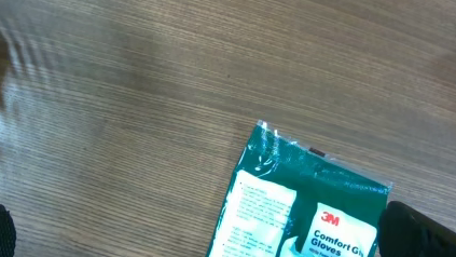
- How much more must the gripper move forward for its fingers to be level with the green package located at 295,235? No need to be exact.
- 0.14 metres
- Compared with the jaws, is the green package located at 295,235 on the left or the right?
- Right
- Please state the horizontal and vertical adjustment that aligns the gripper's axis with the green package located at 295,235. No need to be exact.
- 0.08 metres to the right, 0.15 metres down
